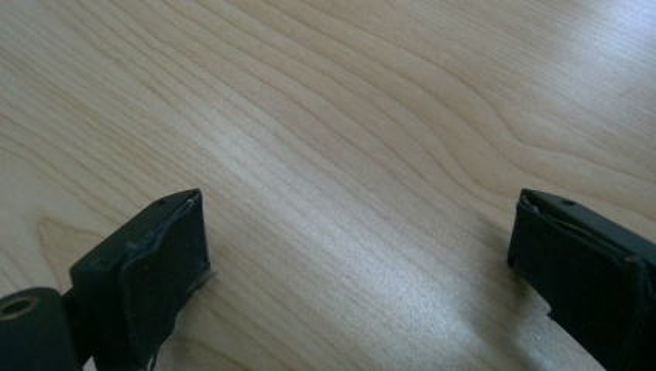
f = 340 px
Calculate the distance from point column 399, row 74 to point column 37, row 272.
A: 5.7 centimeters
B: 13.7 centimeters
C: 8.8 centimeters
B
Find which of point column 399, row 74 and point column 277, row 232 lies farther from the camera.
A: point column 277, row 232
B: point column 399, row 74
B
How far from point column 413, row 207 is point column 565, row 289?
A: 4.5 centimeters
B: 2.5 centimeters
A
